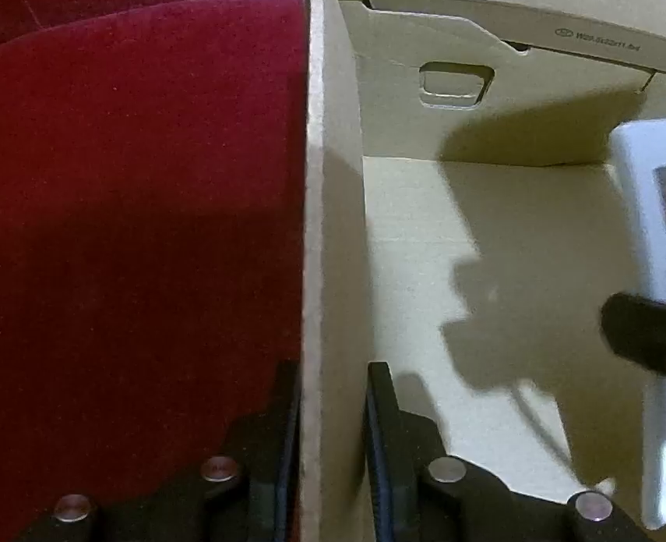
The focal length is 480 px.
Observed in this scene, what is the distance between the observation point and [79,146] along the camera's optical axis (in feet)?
0.79

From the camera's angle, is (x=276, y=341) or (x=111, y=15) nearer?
(x=276, y=341)

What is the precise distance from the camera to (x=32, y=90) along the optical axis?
26.4 cm

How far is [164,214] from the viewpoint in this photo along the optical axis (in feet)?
0.72

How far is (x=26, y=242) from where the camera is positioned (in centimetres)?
21.2

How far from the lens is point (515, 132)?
20.4cm

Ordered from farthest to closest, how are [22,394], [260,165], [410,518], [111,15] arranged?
[111,15] → [260,165] → [22,394] → [410,518]

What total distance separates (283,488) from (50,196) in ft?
0.72

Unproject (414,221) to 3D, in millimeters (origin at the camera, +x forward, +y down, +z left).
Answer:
(213, -22, -36)

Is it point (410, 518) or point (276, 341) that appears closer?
point (410, 518)

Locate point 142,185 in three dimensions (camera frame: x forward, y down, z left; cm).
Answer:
(22.6, -4.2, 9.6)

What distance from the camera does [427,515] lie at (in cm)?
7.4

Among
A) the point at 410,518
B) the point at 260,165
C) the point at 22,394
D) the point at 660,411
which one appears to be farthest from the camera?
the point at 260,165

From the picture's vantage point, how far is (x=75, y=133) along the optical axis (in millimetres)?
244

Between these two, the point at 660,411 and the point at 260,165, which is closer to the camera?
the point at 660,411

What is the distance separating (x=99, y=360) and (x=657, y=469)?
0.21m

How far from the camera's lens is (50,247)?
0.21 metres

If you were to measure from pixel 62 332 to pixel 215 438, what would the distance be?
0.09 meters

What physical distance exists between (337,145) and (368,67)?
0.08 meters

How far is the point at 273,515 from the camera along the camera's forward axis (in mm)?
71

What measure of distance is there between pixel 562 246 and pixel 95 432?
0.730ft

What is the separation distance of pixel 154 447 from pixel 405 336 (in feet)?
0.36

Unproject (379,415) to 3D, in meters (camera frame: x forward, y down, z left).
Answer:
(0.099, 0.031, -0.010)
